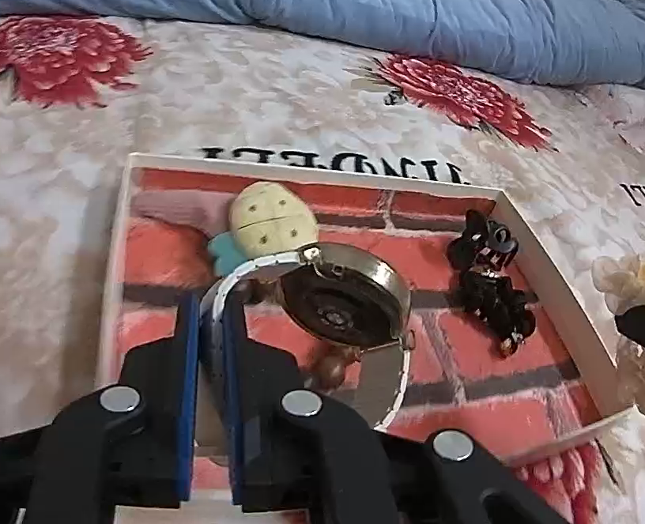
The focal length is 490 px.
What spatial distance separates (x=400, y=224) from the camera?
403mm

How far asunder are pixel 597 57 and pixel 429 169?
630mm

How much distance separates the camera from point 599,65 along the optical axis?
0.818 meters

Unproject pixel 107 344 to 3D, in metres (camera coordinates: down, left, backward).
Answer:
(0.042, 0.099, -0.213)

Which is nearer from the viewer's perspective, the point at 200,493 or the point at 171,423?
the point at 171,423

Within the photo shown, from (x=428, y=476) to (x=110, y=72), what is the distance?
1.740ft

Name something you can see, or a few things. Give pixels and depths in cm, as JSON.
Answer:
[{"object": "white tray", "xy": [321, 174], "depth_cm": 37.1}, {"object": "gold-cased wristwatch", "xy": [345, 308], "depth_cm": 14.9}]

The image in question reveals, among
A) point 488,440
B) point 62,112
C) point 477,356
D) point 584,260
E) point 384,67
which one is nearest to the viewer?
point 488,440

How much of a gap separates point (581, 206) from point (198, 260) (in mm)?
449

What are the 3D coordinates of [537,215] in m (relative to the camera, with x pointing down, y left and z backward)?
(-0.040, -0.229, -0.481)

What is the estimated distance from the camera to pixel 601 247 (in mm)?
471

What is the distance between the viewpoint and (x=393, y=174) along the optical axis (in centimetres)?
46.1

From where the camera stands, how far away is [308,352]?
281mm

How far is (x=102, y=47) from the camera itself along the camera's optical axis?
508 millimetres

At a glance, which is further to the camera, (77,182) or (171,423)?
(77,182)

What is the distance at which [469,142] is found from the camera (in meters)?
0.550

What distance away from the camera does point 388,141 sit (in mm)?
499

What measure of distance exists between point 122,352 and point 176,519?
96 millimetres
